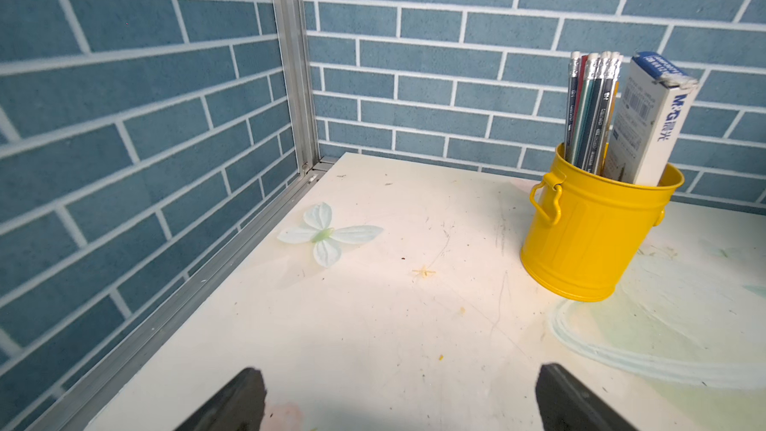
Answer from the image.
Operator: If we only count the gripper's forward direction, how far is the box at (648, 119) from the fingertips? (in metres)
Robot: 0.146m
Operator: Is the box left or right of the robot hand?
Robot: right
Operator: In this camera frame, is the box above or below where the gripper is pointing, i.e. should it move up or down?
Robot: up
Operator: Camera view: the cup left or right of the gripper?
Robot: right
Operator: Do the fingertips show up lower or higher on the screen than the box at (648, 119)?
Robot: lower
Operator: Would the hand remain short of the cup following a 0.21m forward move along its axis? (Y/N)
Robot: N
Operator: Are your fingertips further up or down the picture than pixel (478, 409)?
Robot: up
